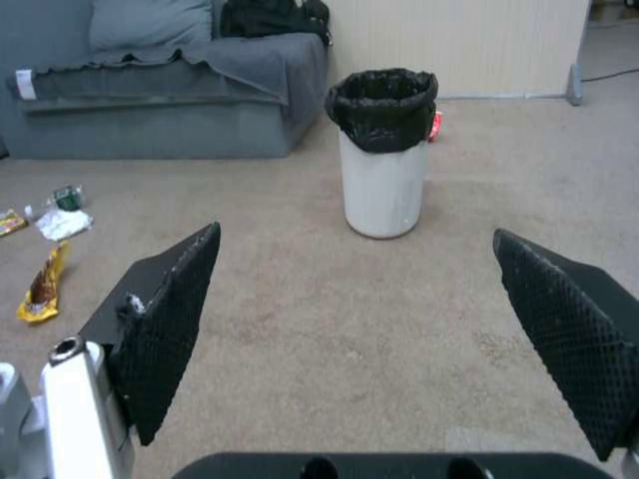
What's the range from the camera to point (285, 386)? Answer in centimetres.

about 51.8 cm

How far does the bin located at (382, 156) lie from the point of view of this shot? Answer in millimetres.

about 703 mm

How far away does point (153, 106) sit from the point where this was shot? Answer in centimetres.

about 127.7 cm

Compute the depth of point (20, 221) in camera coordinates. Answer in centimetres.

about 101.3 cm

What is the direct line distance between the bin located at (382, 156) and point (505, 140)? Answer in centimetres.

about 76.7 cm

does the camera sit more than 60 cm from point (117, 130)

yes

